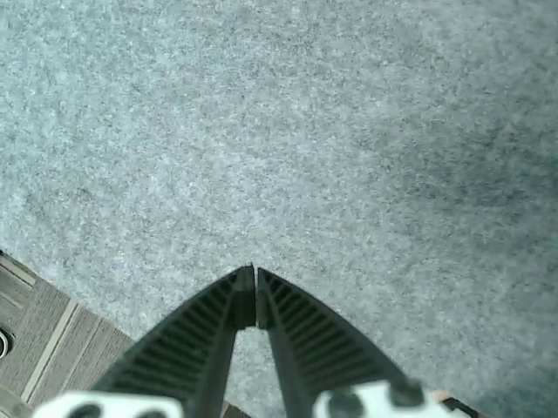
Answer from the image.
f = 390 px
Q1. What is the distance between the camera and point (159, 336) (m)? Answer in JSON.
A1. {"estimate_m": 0.096}

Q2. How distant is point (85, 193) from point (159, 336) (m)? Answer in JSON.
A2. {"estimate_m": 0.219}

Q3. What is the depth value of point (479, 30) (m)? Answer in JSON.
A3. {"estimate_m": 0.221}

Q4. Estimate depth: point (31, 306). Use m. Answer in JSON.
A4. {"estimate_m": 1.214}

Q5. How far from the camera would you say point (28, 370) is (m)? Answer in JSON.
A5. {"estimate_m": 1.242}

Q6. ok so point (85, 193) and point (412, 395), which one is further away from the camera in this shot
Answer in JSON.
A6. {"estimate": "point (85, 193)"}

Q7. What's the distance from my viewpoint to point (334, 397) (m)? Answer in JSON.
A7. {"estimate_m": 0.075}

